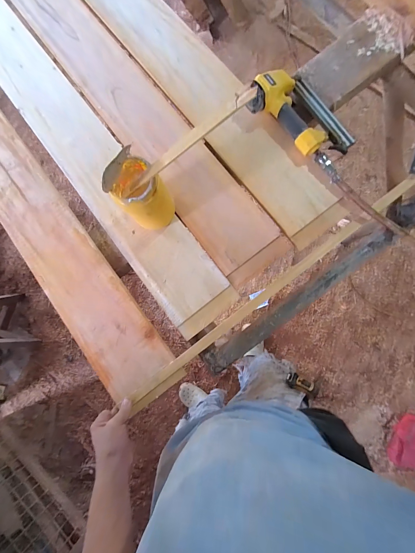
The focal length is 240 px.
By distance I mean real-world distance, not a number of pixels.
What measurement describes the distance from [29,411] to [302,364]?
57.99 inches

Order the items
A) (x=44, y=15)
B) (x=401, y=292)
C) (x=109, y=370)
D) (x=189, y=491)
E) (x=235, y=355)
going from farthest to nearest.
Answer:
1. (x=401, y=292)
2. (x=44, y=15)
3. (x=235, y=355)
4. (x=109, y=370)
5. (x=189, y=491)

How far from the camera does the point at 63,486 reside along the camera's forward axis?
3.873 ft

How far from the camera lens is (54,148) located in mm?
613

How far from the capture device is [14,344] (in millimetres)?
1333

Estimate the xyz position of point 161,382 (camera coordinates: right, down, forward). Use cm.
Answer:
(-9.9, 22.5, 52.2)

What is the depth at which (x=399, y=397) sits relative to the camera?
3.969 feet

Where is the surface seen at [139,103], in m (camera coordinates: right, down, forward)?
(-0.168, -0.430, 0.607)

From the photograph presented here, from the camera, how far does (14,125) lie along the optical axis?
25.56 inches

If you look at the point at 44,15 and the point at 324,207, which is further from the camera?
the point at 44,15

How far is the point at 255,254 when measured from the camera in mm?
538

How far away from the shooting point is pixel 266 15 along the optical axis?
1439 millimetres

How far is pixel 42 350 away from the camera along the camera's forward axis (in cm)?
135.9

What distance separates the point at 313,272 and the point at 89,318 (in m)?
0.528

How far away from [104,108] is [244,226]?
0.461 meters

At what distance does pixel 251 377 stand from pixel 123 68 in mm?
899

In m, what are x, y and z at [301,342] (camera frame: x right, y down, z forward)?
(0.491, 0.347, 1.283)

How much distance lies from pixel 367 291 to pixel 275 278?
100.3 centimetres

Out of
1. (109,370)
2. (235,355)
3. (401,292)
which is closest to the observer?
(109,370)

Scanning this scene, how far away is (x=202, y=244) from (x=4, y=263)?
1.514m

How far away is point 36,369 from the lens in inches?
53.86

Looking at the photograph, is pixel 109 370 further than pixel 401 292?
No
